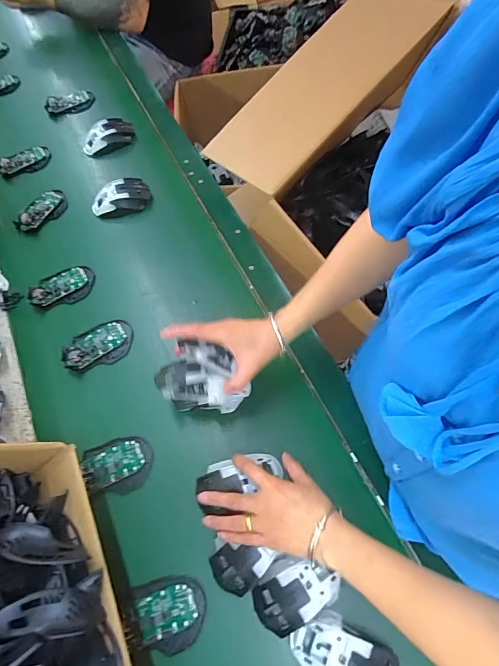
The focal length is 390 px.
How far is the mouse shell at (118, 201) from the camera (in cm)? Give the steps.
Endpoints: (91, 207), (152, 194)
Physical size ≈ 12.3 cm
Apparent size = √((152 − 91)² + (207 − 194)²) = 62 px
Distance = focal length × physical size / apparent size = 390 × 12.3 / 62 = 77.4 cm
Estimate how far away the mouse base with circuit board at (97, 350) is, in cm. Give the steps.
Endpoints: (62, 363), (133, 332)
Physical size ≈ 12.7 cm
Apparent size = √((133 − 62)² + (363 − 332)²) = 77 px
Distance = focal length × physical size / apparent size = 390 × 12.7 / 77 = 64.3 cm
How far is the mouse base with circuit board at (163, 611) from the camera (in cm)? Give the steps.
Endpoints: (168, 576), (168, 656)
Physical size ≈ 9.6 cm
Apparent size = 656 − 576 = 80 px
Distance = focal length × physical size / apparent size = 390 × 9.6 / 80 = 46.8 cm
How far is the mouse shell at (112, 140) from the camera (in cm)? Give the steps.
Endpoints: (82, 148), (134, 128)
Physical size ≈ 12.4 cm
Apparent size = √((134 − 82)² + (148 − 128)²) = 56 px
Distance = focal length × physical size / apparent size = 390 × 12.4 / 56 = 86.4 cm
